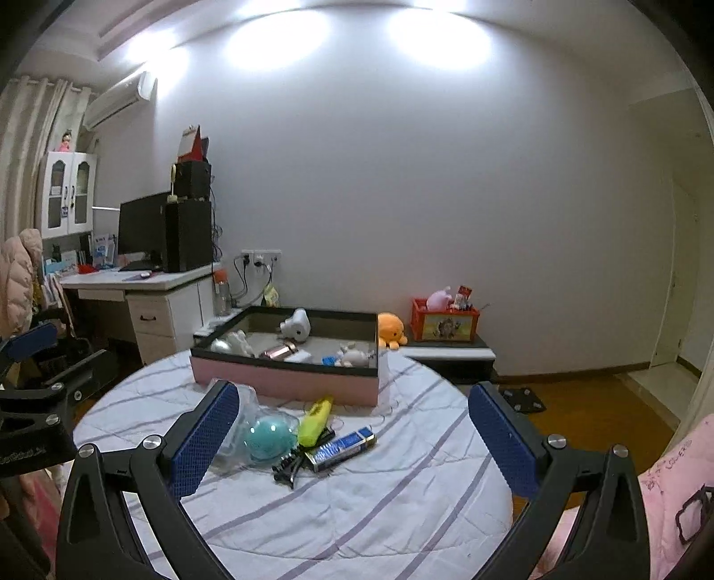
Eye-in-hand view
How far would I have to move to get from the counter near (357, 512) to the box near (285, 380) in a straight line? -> Roughly 20.1 centimeters in a straight line.
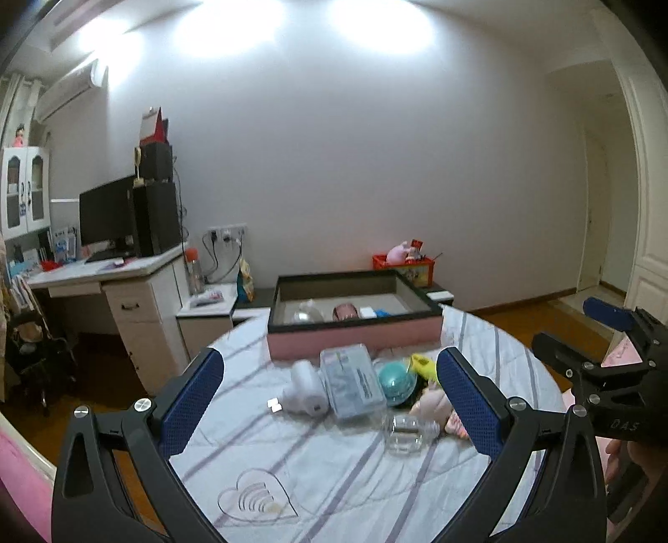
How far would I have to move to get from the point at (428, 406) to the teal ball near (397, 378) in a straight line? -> Roughly 5.6 centimeters in a straight line.
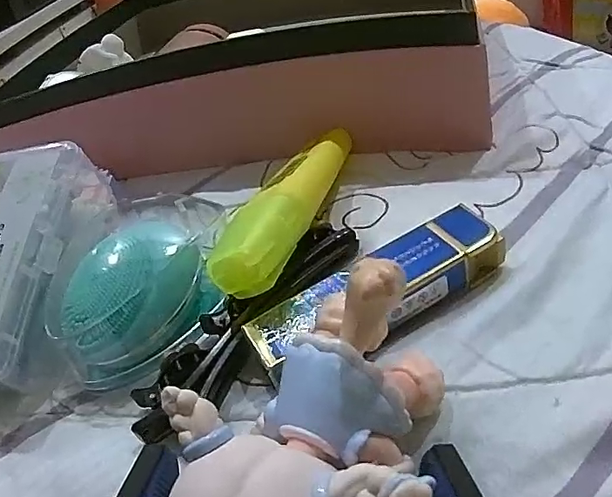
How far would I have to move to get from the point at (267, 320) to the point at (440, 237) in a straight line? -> Roughly 5.6 centimeters in a straight line.
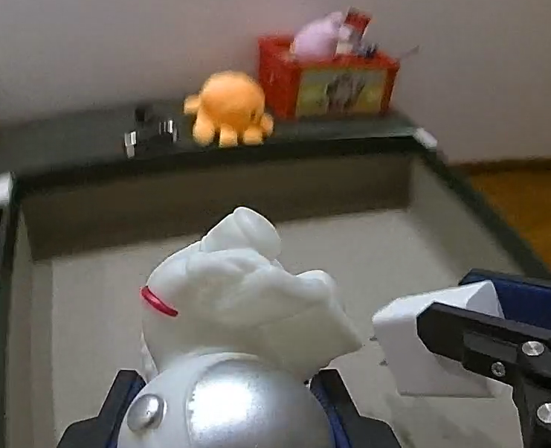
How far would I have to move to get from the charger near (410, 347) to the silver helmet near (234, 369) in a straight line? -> Roughly 10.7 centimeters in a straight line.
